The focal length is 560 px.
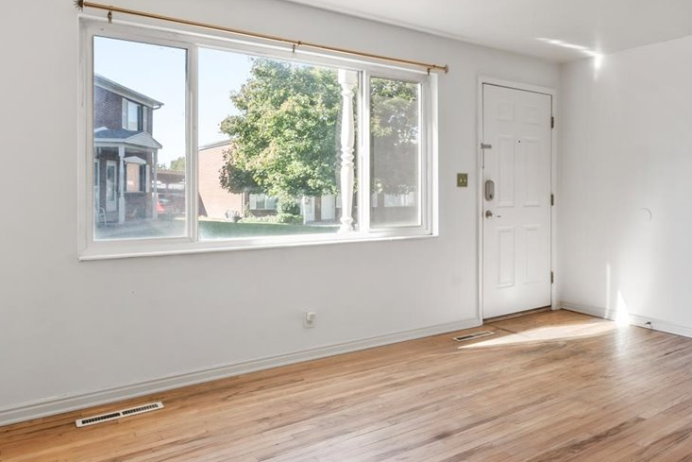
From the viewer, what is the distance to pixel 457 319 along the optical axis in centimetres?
474

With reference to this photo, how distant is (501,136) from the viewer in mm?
4878

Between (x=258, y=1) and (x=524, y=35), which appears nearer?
(x=258, y=1)

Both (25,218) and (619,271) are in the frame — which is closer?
(25,218)

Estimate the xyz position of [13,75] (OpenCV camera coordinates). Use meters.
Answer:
(-1.67, -0.80, 3.00)

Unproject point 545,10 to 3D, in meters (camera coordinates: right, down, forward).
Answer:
(1.39, -1.53, 3.67)

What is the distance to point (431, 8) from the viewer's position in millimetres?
3729

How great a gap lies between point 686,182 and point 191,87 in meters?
3.80

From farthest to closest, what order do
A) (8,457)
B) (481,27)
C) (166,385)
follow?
(481,27) → (166,385) → (8,457)

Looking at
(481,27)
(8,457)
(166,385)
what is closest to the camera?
(8,457)

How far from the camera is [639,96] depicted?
456cm

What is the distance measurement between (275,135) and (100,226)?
121 cm

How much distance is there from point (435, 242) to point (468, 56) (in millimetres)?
1614

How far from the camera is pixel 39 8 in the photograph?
302 centimetres

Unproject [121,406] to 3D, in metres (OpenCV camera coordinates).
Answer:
(-1.19, 0.93, 3.30)

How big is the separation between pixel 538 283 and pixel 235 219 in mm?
3032

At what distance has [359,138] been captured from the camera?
421cm

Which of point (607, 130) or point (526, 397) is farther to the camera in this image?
point (607, 130)

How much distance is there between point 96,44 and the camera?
3.24 meters

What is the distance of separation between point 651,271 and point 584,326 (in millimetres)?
735

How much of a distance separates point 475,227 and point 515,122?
107 centimetres

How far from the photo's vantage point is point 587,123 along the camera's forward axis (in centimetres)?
502

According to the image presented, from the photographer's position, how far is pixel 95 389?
10.9 ft
